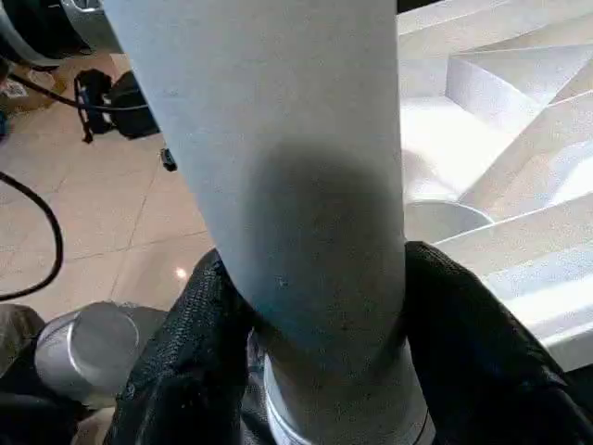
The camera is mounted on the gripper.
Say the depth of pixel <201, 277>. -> 8.5 centimetres.
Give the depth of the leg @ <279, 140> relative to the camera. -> 6.1 centimetres.
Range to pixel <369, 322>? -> 8.7 centimetres.
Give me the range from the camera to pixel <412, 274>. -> 9.0 centimetres.
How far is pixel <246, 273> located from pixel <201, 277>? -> 1.2 centimetres.
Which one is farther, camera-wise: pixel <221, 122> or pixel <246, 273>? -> Pixel <246, 273>.
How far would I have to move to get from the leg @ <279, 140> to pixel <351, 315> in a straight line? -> 4.5 centimetres.
